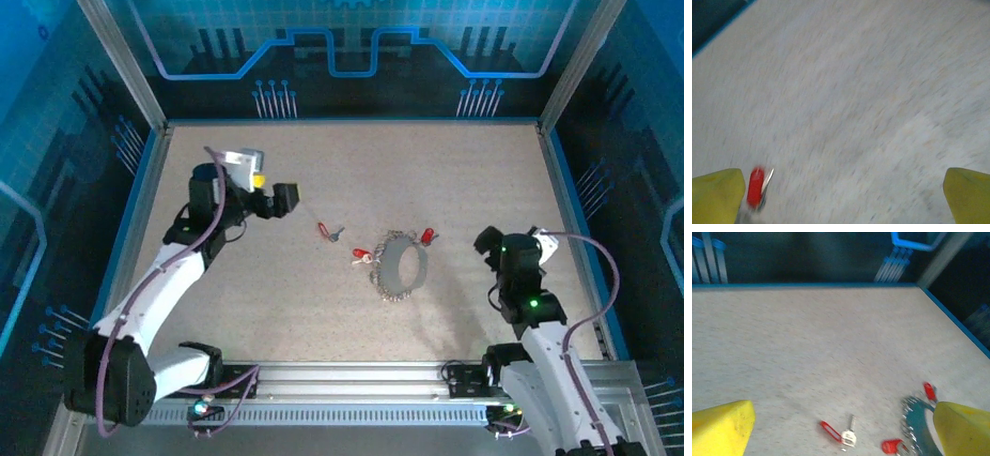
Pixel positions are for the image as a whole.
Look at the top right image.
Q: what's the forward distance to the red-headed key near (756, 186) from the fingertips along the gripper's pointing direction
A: Approx. 12cm
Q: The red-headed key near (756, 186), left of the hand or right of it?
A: Left
